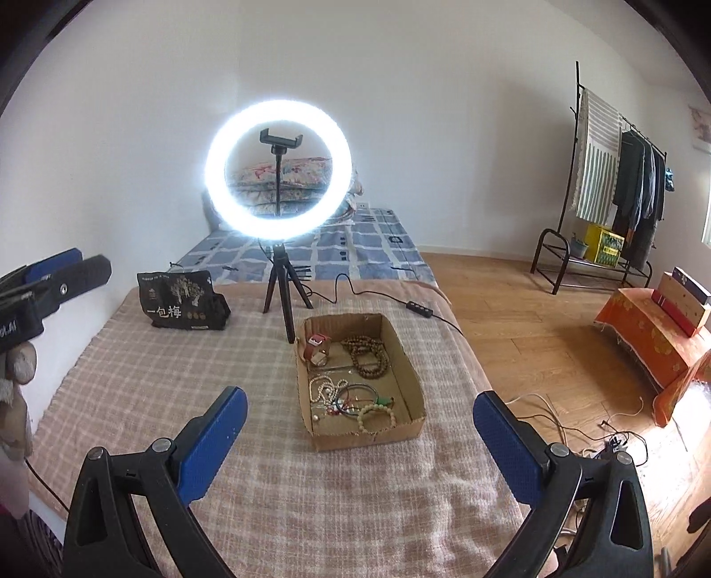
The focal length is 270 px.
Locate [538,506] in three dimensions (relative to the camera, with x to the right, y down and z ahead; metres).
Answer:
(0.045, 0.049, 0.043)

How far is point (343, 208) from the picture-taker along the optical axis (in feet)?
4.115

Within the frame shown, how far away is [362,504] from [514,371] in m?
0.893

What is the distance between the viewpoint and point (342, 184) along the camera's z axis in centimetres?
44.7

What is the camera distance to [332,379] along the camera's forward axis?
47.3cm

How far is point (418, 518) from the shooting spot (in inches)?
10.51

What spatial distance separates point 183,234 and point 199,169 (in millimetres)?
349

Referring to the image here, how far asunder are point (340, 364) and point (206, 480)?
1.436ft

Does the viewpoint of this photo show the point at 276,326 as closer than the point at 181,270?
Yes

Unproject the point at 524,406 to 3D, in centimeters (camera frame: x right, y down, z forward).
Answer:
(58.8, 34.3, 79.3)

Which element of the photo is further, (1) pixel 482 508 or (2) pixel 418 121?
(2) pixel 418 121

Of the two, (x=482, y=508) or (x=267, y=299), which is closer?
(x=482, y=508)

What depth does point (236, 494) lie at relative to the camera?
283mm

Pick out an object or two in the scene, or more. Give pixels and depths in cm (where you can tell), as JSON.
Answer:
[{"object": "clothes rack", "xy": [622, 187]}, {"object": "shallow cardboard tray", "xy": [395, 364], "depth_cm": 48.4}, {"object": "black tripod", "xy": [279, 165], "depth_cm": 41.0}, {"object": "pearl string", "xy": [325, 388]}, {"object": "pale bead bracelet", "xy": [377, 418]}, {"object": "black printed pouch", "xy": [185, 301], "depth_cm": 54.2}]

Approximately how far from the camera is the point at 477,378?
49.8cm

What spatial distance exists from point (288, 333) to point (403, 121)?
154.8 centimetres

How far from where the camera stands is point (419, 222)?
1.801 meters

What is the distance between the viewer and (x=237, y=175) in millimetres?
1108
